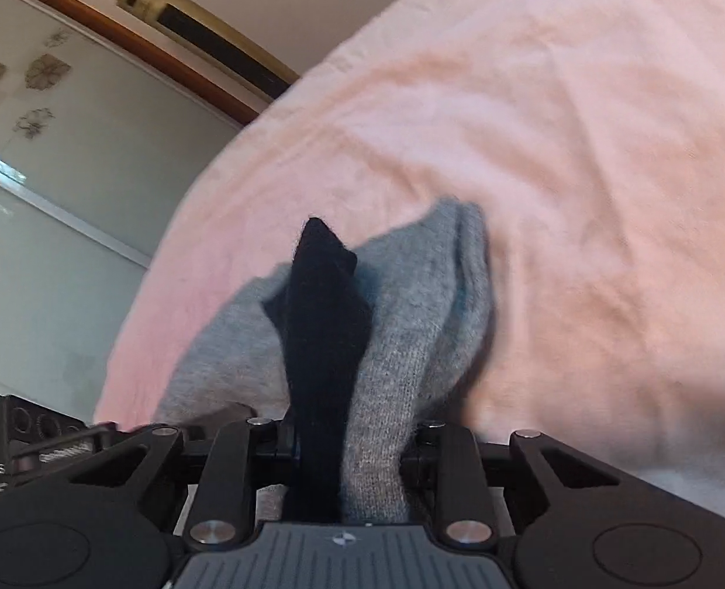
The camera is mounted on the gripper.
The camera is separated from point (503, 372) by 0.157 meters.
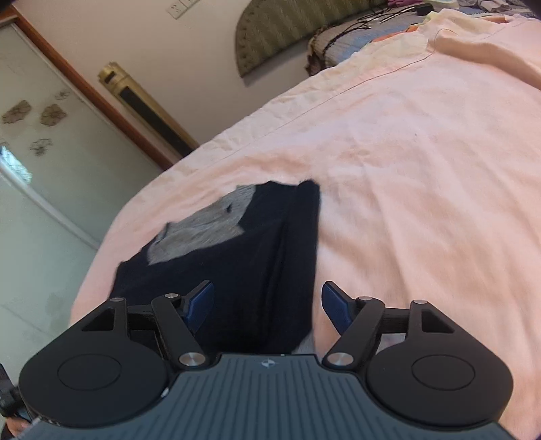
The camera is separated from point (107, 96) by 1.161 meters.
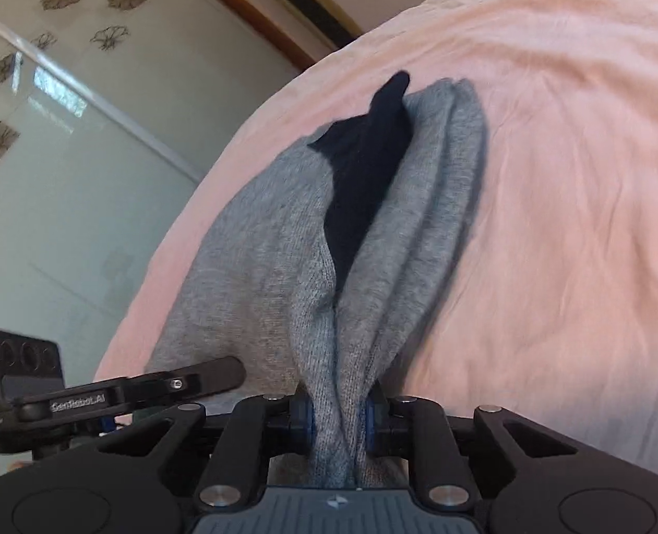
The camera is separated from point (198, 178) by 1.086 meters.
